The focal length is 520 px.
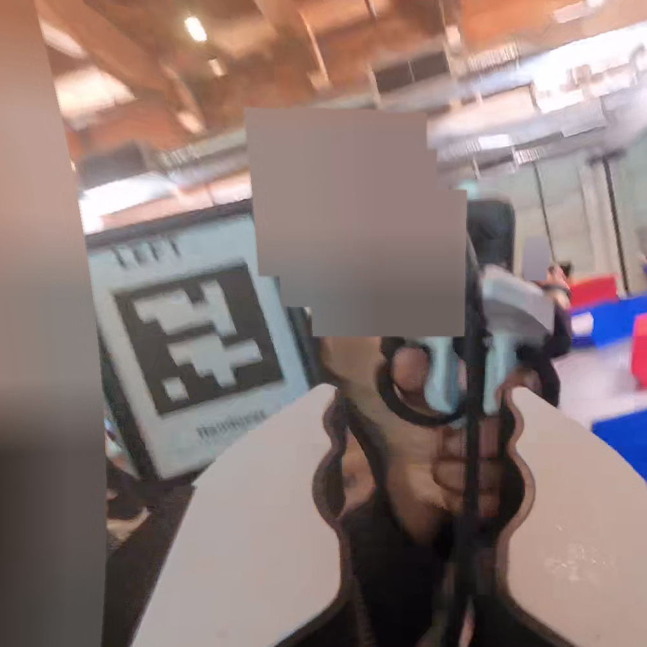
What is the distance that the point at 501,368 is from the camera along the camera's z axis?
225mm

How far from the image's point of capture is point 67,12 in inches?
162.46

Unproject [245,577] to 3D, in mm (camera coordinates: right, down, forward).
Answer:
(-11, 37, 73)

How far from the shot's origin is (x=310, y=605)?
0.219ft

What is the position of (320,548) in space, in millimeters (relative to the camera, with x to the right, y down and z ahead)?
(0, 35, 76)

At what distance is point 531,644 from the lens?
58 mm

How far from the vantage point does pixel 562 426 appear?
10.0cm

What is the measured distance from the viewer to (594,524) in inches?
2.88

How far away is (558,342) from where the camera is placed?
0.227 metres

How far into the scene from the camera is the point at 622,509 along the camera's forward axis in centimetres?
7.6

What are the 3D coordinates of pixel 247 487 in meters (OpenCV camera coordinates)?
(-0.013, 0.030, 0.092)

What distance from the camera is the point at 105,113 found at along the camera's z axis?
5046 millimetres
